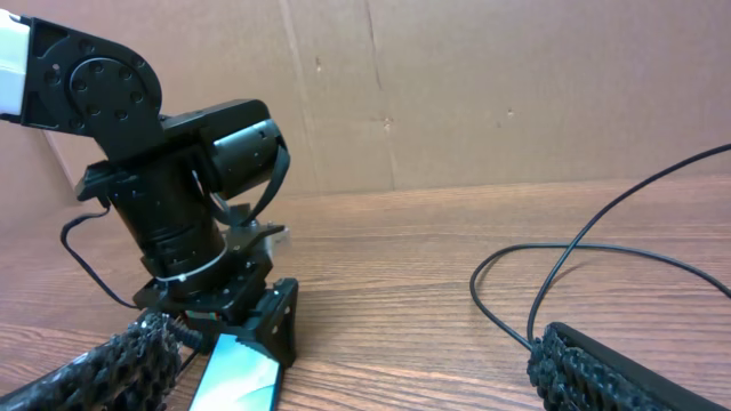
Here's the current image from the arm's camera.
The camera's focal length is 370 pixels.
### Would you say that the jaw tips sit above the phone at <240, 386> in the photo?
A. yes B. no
A

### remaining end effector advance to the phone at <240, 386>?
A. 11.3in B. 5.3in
B

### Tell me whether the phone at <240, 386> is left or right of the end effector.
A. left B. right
A

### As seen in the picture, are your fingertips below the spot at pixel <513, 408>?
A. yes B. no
B

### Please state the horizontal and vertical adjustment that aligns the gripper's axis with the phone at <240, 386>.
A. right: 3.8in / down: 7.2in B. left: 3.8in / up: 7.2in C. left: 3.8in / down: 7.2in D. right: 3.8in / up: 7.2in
C

